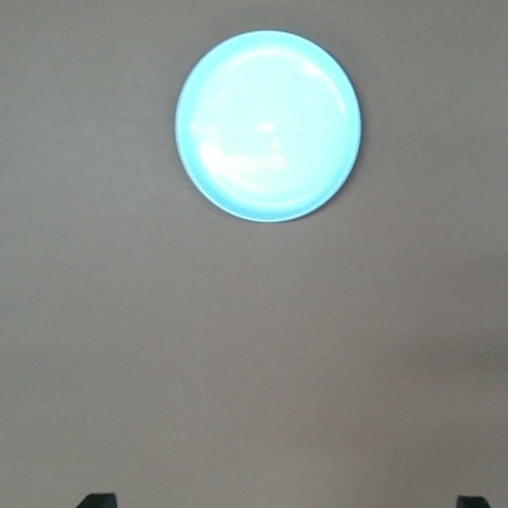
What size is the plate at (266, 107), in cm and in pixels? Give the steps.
Real size ≈ 18.4 cm
Edge pixels: (268, 31), (268, 220)
Size in the image = 220 − 31 = 189 px
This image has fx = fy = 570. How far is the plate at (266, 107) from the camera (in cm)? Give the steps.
Depth = focal length × real size ÷ size in the image = 570 × 18.4 ÷ 189 = 55.5 cm
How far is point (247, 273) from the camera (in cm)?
61.9
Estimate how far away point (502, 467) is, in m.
0.644
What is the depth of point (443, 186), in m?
0.590
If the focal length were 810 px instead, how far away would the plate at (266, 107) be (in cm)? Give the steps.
Depth = focal length × real size ÷ size in the image = 810 × 18.4 ÷ 189 = 78.9 cm
